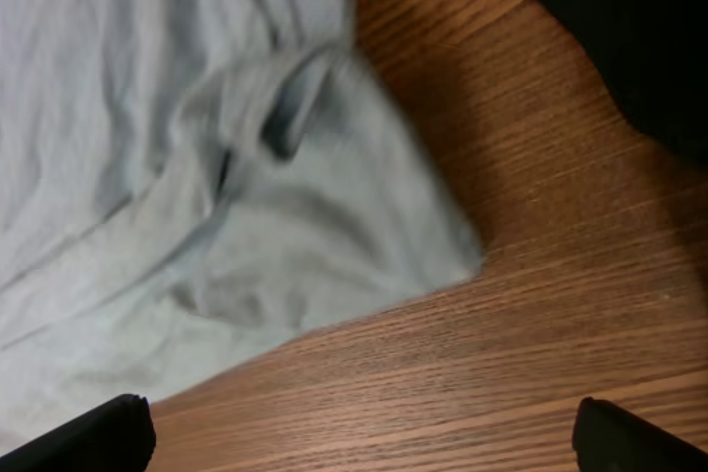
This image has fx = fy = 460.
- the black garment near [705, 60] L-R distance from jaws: Right 8 centimeters.
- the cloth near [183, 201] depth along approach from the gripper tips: 11 centimeters.
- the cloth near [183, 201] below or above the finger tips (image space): Above.
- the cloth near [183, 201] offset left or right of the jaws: Left 7 centimeters.
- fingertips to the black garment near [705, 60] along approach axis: 4 centimeters.
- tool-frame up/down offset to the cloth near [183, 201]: Up 1 centimeter.
